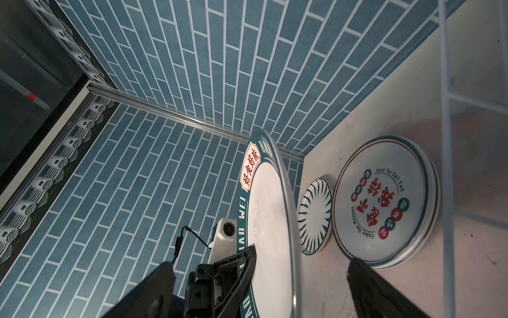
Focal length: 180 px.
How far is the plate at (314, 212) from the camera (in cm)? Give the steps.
Actual size ~ 20.3 cm
Edge pixels: (313, 253), (315, 180)
Apparent size = sqrt((315 - 313)**2 + (253 - 180)**2) = 73 px
Depth = focal length * actual size / apparent size = 180 * 20.3 / 73 = 50.1 cm
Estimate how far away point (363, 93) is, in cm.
47.8
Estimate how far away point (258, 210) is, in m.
0.184
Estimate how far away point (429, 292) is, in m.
0.209
